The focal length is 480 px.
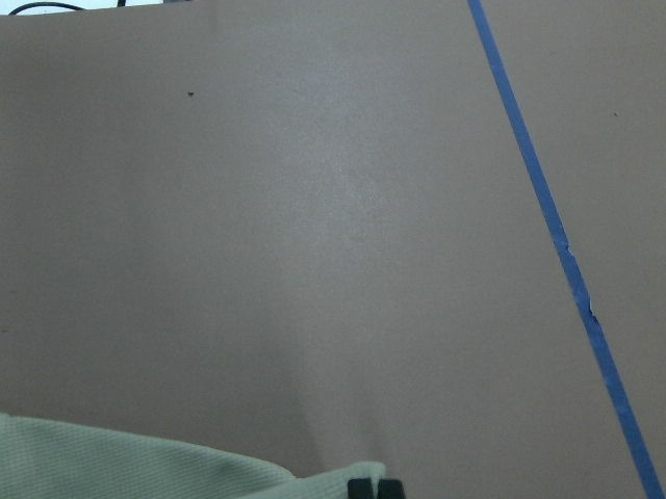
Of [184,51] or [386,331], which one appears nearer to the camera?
[386,331]

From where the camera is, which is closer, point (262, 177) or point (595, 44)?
point (262, 177)

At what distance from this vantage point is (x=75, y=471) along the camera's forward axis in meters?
0.235

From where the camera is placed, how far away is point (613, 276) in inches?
11.81

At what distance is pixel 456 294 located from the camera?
0.286m

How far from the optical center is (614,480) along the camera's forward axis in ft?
0.847

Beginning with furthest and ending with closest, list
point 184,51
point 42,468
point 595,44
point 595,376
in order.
point 595,44 → point 184,51 → point 595,376 → point 42,468

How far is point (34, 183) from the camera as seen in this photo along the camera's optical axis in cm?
28.5

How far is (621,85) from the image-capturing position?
1.160 feet

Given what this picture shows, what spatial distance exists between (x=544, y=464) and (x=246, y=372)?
0.551 ft

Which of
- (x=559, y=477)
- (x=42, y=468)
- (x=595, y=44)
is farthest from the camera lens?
(x=595, y=44)

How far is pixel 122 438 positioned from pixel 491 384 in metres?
0.198

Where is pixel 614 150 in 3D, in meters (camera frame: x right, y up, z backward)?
(0.194, 0.068, -0.333)

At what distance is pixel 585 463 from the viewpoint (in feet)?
0.854

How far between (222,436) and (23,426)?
9.8 centimetres

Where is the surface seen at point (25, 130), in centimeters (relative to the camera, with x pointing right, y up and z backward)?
(-19.1, 7.3, -29.6)

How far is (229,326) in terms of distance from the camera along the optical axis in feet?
0.876

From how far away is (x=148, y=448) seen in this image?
241mm

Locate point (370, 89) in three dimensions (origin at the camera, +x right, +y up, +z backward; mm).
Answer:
(25, 109, -331)

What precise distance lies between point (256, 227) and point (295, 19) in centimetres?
16.4

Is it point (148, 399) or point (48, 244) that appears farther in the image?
point (48, 244)

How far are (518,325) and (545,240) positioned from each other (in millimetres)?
60

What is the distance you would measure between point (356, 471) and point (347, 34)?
0.942 feet
